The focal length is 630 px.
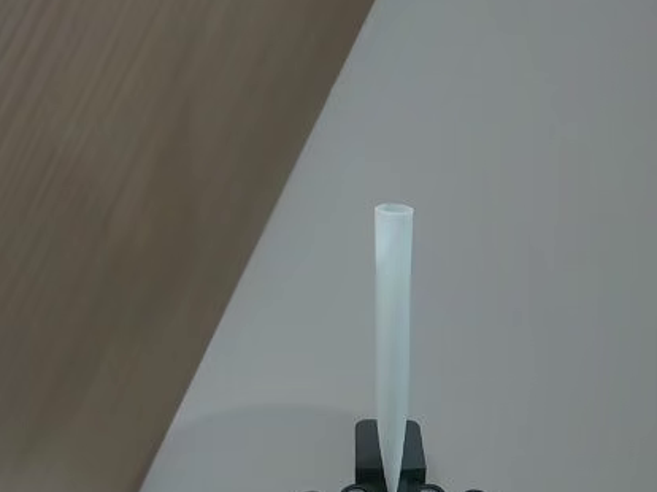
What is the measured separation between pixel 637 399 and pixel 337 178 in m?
0.428

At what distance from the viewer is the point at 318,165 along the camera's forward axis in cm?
78.9

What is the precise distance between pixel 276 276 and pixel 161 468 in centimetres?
28.7

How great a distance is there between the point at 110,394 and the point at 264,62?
354 mm

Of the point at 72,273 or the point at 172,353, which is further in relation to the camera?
the point at 172,353

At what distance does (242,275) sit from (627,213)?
458mm

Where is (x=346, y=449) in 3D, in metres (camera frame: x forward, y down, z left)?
(0.742, 0.248, -0.022)

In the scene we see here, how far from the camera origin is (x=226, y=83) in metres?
0.567

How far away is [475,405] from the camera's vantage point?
27.54 inches

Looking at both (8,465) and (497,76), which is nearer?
(8,465)

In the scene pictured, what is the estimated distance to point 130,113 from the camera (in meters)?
0.466

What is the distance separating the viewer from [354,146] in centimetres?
77.9

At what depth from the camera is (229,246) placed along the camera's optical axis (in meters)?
0.722

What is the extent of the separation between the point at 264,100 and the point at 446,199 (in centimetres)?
24.2

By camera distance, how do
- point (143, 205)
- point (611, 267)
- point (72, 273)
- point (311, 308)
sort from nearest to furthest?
1. point (72, 273)
2. point (143, 205)
3. point (611, 267)
4. point (311, 308)

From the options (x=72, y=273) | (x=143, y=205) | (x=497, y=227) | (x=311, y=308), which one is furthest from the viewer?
(x=311, y=308)

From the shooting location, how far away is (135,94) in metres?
0.462

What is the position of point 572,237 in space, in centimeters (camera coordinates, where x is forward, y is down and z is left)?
(68.6, -1.0, -27.2)

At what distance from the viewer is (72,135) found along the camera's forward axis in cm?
42.1

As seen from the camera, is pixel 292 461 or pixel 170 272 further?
pixel 292 461

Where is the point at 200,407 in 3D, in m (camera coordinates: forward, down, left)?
(0.785, 0.204, 0.161)

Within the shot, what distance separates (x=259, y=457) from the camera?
764 mm

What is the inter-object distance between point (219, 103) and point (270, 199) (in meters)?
0.214
